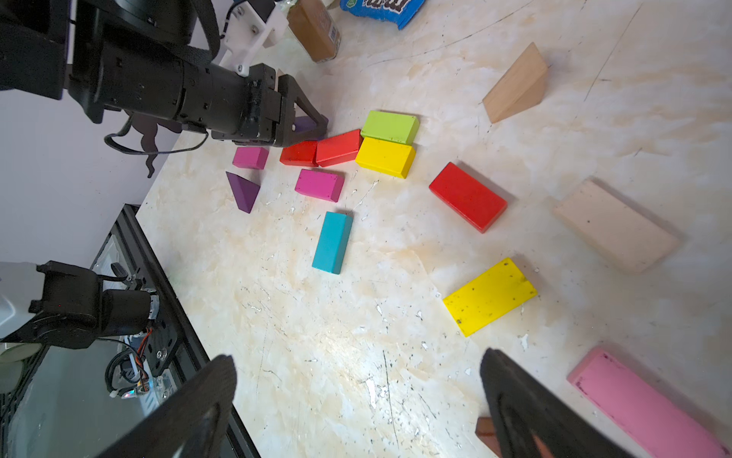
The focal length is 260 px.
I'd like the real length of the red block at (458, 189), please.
about 6.2 cm

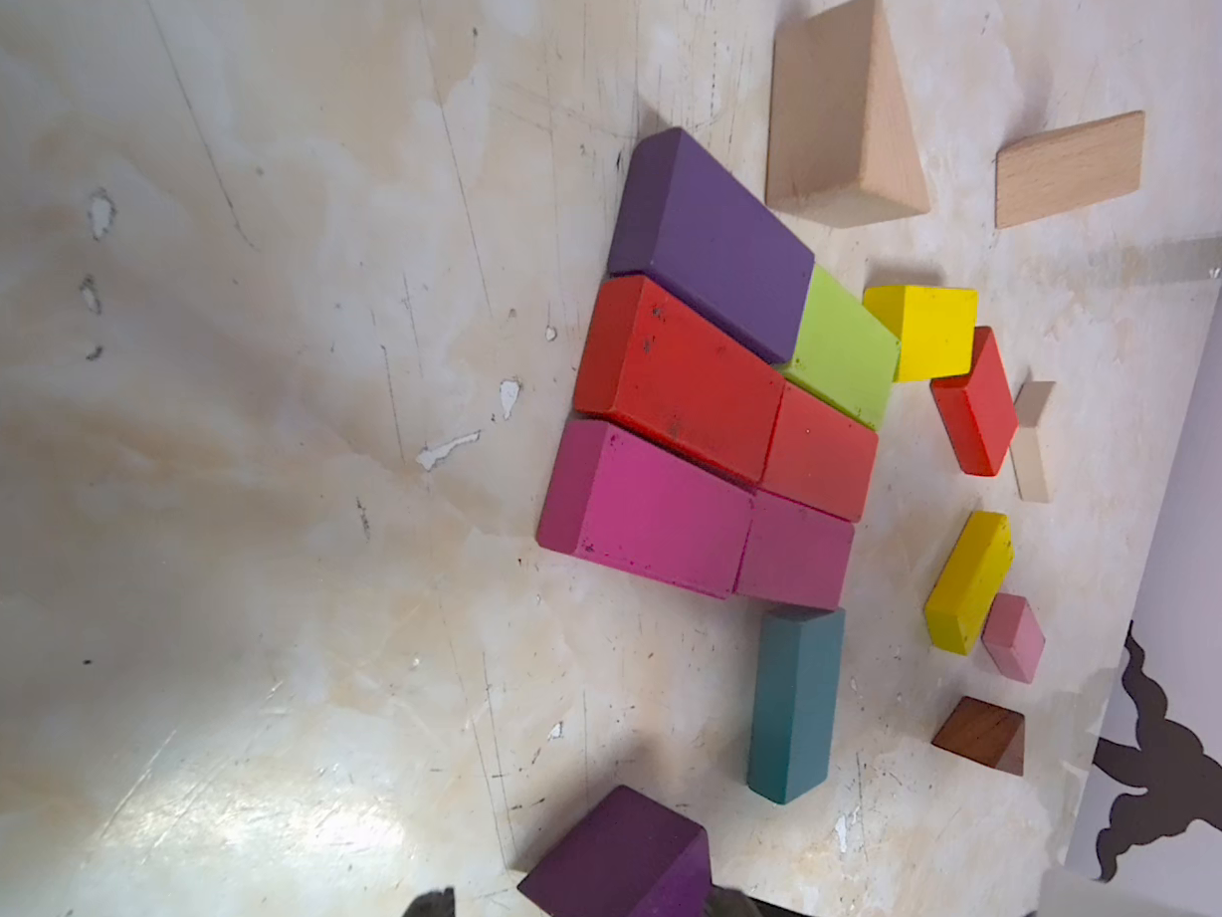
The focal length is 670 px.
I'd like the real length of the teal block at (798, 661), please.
about 6.3 cm

